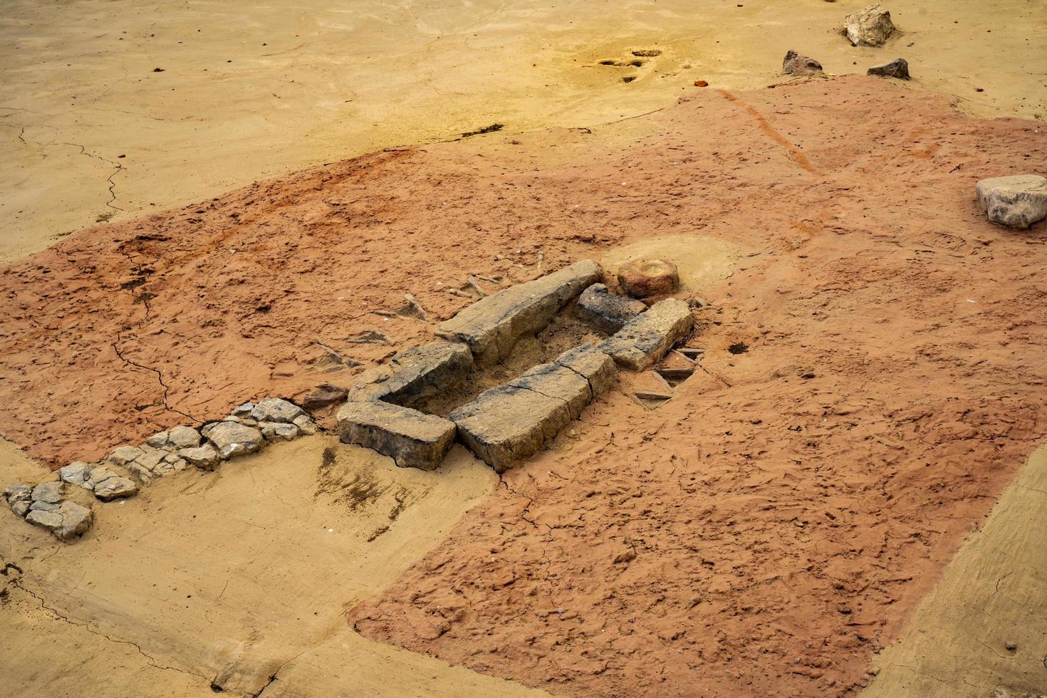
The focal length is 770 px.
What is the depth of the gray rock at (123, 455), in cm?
488.9
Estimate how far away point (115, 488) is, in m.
4.645
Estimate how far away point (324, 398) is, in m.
5.223
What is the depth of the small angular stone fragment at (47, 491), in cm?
461.3
